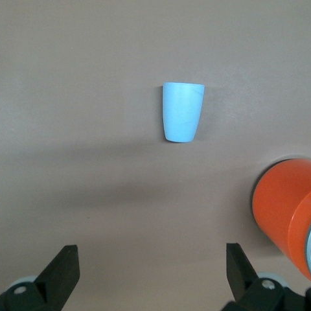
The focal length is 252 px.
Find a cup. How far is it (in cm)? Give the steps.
Position in the image: (182, 111)
Edge pixels: (183, 83), (183, 143)
Size in the image = 143 - 83 = 60 px
Real size ≈ 10.7 cm
Depth = focal length · real size / size in the image = 252 · 10.7 / 60 = 44.9 cm
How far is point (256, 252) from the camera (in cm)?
55.6
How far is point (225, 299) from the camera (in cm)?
57.3
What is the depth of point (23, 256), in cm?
55.3
